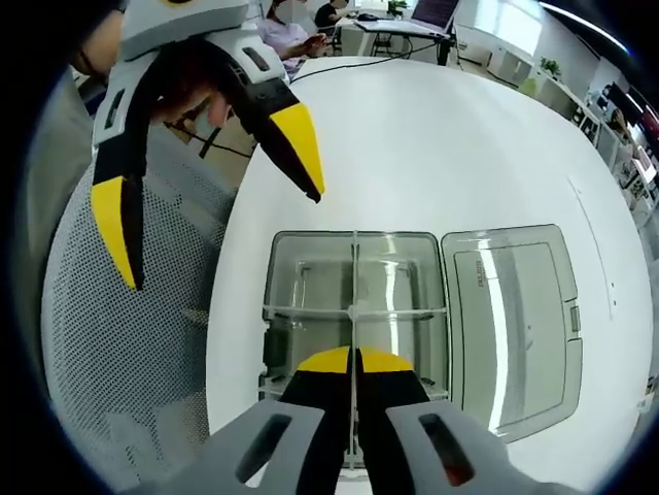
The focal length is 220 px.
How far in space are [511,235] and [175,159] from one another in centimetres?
31.8

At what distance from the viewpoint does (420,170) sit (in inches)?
9.30

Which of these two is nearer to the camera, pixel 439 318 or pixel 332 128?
pixel 439 318

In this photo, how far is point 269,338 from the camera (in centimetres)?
12.6

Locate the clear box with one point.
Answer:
(355, 309)

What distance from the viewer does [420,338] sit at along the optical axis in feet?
0.52

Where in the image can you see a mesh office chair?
(124,340)

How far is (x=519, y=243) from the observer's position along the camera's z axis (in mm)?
134

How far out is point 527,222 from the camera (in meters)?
0.20

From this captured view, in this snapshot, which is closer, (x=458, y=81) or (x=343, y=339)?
(x=343, y=339)

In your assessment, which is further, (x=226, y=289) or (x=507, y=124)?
(x=507, y=124)

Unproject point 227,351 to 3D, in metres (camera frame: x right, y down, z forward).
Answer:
(-0.108, 0.090, 0.159)

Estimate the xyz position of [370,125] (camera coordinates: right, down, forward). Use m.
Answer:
(0.034, -0.183, 0.277)

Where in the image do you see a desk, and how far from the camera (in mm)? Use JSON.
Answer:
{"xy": [432, 134], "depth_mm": 268}

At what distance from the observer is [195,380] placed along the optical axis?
15.9 centimetres

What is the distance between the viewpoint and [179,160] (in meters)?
0.16

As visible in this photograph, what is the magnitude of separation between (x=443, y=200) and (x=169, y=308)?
0.31 meters

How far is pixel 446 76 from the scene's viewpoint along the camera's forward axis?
0.40m

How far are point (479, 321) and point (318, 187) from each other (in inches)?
5.39

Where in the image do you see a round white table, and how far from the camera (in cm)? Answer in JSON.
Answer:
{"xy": [463, 155], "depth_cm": 25.1}

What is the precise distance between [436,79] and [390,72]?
0.12m
